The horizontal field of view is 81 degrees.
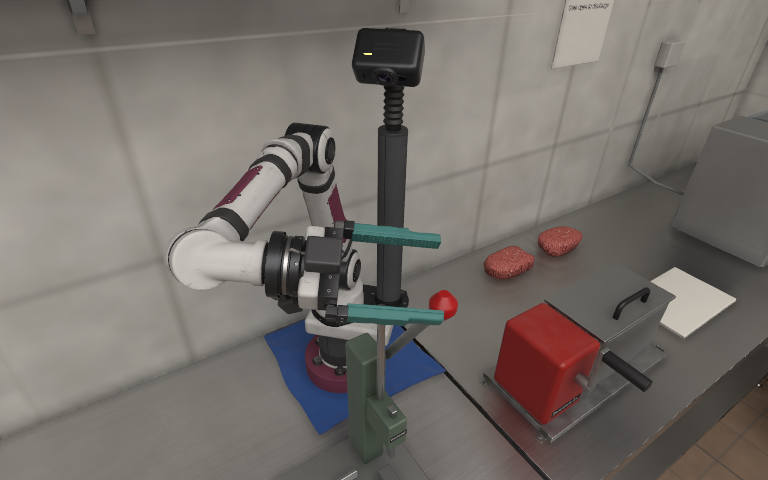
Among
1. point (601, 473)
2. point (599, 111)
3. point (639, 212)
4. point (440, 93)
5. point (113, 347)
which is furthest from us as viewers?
point (639, 212)

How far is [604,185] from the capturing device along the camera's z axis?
176.1 centimetres

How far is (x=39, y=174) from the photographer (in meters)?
0.729

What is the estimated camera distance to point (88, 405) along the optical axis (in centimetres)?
97.1

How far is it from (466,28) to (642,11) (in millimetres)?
712

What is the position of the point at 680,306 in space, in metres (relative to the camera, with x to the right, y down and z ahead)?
(0.822, 0.184, 1.250)

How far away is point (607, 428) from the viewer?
0.943 metres

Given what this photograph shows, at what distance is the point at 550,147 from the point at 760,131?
0.614 metres

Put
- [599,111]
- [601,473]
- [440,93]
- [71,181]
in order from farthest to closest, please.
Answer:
[599,111], [440,93], [601,473], [71,181]

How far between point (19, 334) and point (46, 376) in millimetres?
117

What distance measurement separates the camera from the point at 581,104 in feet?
4.699

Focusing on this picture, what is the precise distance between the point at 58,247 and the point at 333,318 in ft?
2.059

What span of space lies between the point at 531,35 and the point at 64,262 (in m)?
1.175

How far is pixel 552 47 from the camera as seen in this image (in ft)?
4.062

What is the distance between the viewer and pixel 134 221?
846 mm

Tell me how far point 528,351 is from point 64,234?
2.894ft

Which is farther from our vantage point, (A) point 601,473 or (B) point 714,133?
(B) point 714,133

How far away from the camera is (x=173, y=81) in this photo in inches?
30.36

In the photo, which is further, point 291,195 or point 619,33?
point 619,33

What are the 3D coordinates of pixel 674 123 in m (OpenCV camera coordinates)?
(1.182, -0.474, 1.835)

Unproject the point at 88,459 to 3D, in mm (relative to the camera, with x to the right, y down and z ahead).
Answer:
(-571, 424, 870)

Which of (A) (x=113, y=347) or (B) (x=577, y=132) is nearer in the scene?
(A) (x=113, y=347)

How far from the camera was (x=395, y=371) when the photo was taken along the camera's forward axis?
3.463 feet
